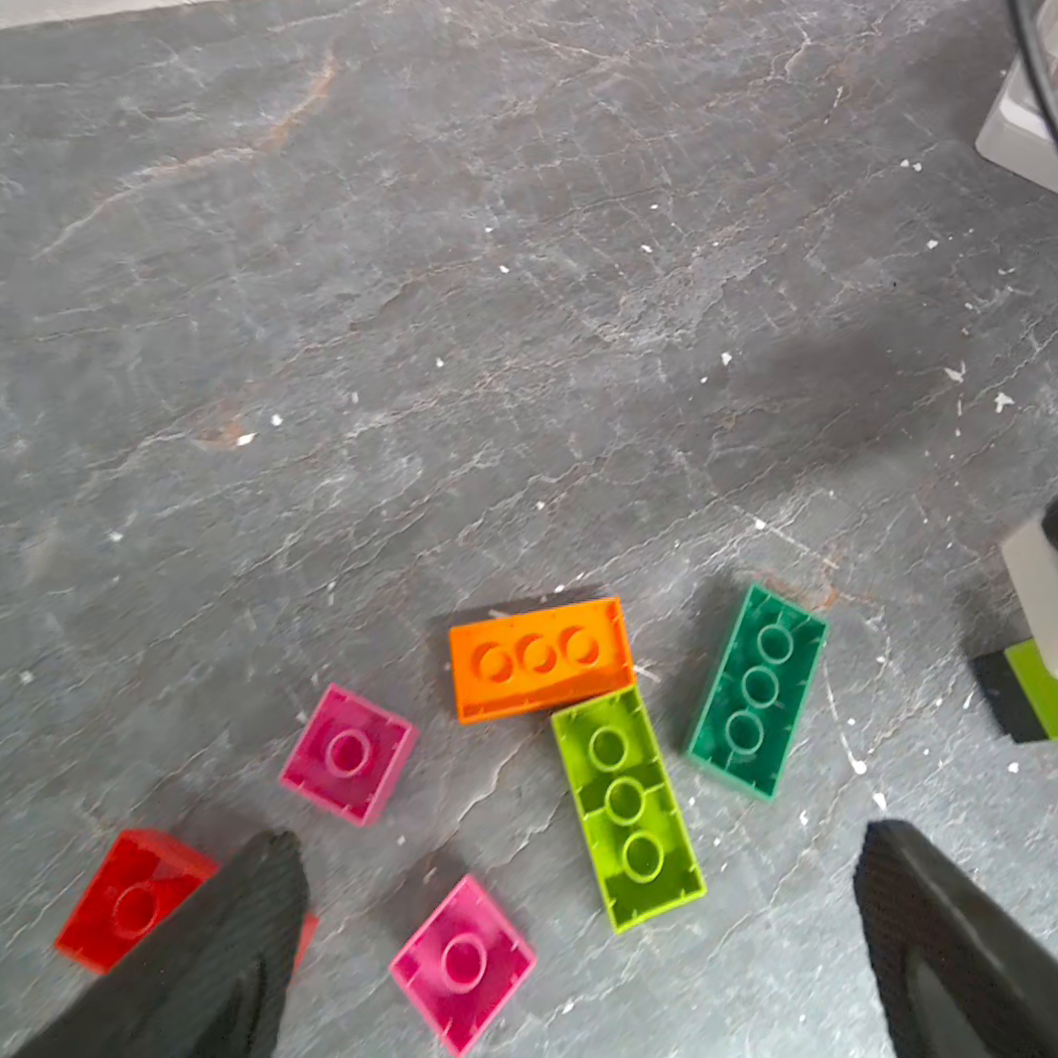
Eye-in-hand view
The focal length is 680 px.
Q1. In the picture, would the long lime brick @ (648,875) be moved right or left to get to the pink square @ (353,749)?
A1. left

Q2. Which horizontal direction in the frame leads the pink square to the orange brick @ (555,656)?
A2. right

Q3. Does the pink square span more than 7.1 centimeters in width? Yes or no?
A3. No.

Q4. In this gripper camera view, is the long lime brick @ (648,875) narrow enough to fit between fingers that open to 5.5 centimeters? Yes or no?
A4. Yes.

